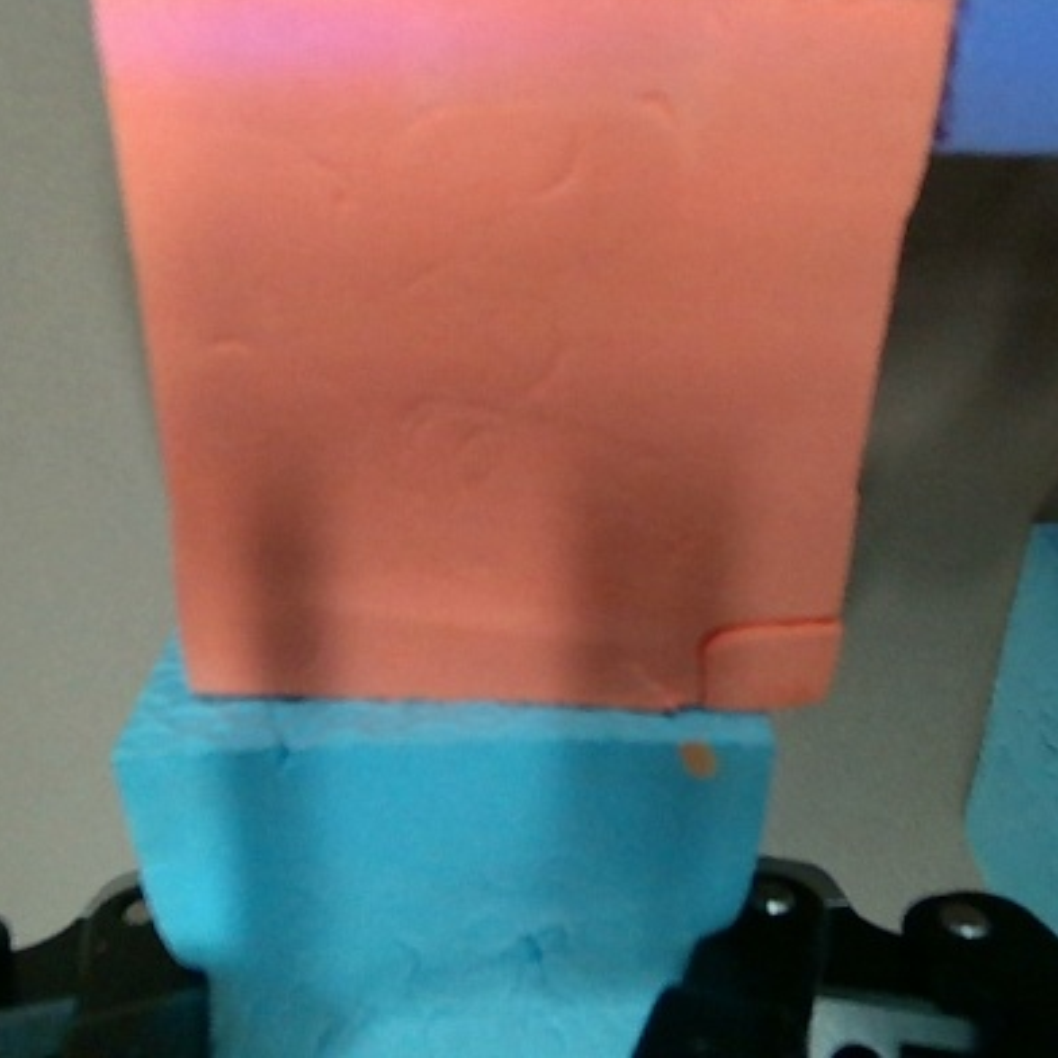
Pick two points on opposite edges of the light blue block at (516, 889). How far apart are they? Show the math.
Real span ≈ 5.8 cm
Edges: (133, 842), (733, 917)
Span in pixels = √((733 - 133)² + (917 - 842)²) = 605 px
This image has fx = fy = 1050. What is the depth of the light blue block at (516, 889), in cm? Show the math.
Distance = focal length · real span / span in pixels = 1050 · 5.8 / 605 = 10.1 cm
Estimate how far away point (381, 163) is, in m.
0.07
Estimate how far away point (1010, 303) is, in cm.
14.2
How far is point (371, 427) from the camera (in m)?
0.08
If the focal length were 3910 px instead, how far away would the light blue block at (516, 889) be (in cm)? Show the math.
Distance = focal length · real span / span in pixels = 3910 · 5.8 / 605 = 37.5 cm
